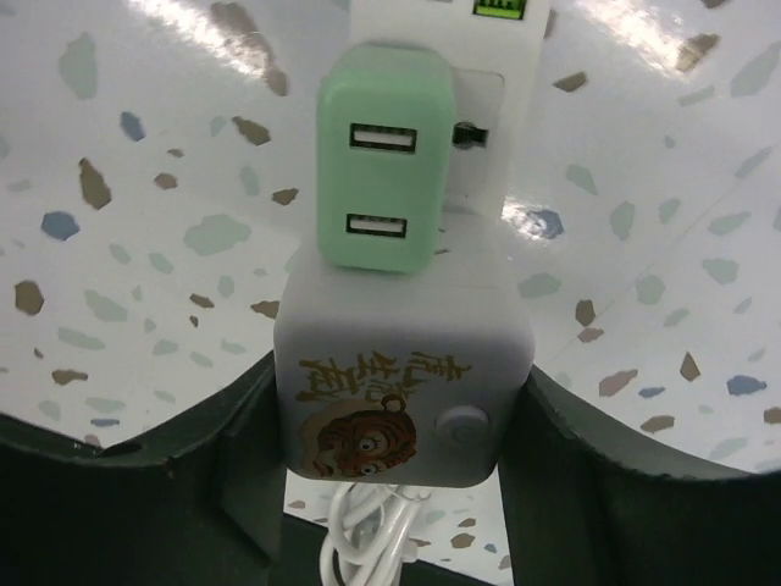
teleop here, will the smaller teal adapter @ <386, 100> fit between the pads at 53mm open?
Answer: Yes
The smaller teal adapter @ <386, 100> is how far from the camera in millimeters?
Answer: Approx. 84mm
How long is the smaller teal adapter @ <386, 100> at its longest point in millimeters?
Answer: Approx. 48mm
